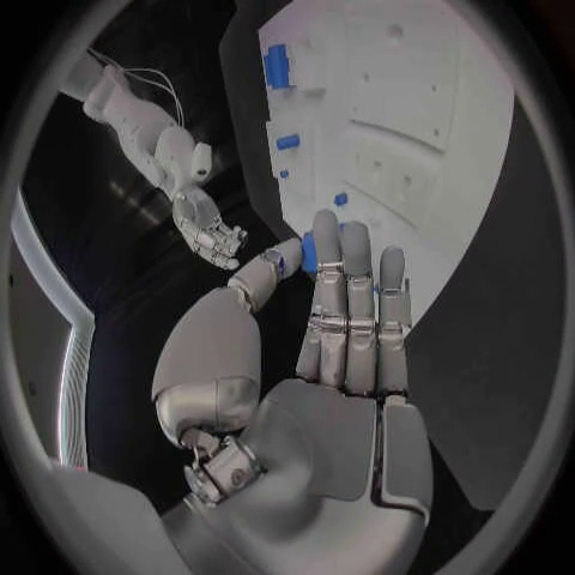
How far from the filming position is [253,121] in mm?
353

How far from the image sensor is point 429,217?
0.122 meters

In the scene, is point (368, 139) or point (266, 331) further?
point (266, 331)

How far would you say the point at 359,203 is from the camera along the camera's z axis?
0.651 feet

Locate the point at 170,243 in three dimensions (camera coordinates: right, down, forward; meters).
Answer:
(-1.028, -0.299, 1.137)

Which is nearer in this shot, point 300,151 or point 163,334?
point 300,151

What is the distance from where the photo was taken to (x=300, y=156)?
24.7cm

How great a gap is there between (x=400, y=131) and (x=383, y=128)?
2.2cm

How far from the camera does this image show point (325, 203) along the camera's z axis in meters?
0.266

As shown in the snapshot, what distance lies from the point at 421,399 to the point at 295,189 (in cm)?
43.2

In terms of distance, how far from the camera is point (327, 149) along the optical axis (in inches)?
7.88

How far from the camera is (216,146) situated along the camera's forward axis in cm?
85.0

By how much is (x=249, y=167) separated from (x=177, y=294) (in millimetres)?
769

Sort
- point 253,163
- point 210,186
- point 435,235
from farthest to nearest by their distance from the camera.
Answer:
point 210,186 → point 253,163 → point 435,235

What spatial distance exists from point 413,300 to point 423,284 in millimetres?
29

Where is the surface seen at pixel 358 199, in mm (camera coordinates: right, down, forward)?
(91, -96, 198)

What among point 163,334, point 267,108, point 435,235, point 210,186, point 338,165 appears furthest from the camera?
point 210,186

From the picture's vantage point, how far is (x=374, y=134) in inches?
5.27

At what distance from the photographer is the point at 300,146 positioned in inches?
9.20

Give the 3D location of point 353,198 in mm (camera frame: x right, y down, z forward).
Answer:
(87, -100, 204)

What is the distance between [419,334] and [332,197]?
221mm

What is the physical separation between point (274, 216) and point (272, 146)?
0.230 metres

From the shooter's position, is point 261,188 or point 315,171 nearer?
point 315,171
